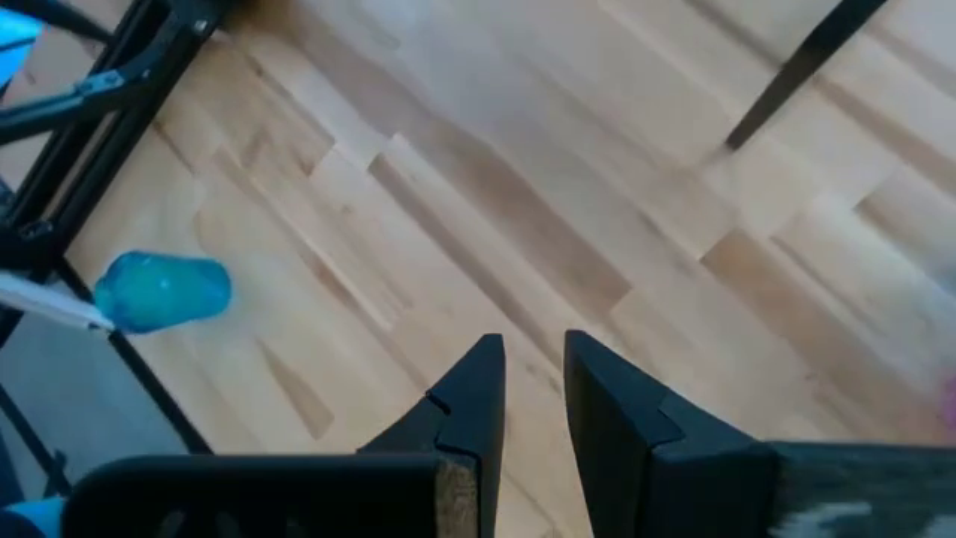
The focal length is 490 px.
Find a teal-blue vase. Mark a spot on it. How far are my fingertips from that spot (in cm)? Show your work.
Where the fingertips would meet: at (534, 352), depth ≈ 10.9 cm
Teal-blue vase: at (160, 290), depth ≈ 39.6 cm
Ahead = object depth - fingertip depth = 39.6 - 10.9 = 28.7 cm
Right of the fingertips ≈ -27.9 cm
Down from the fingertips ≈ -0.1 cm
Total distance = √(ahead² + right² + down²) = √(28.7² + (-27.9)² + (-0.1)²) = 40.0 cm
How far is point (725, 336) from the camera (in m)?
0.348
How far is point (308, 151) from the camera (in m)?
0.441
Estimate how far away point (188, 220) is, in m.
0.483
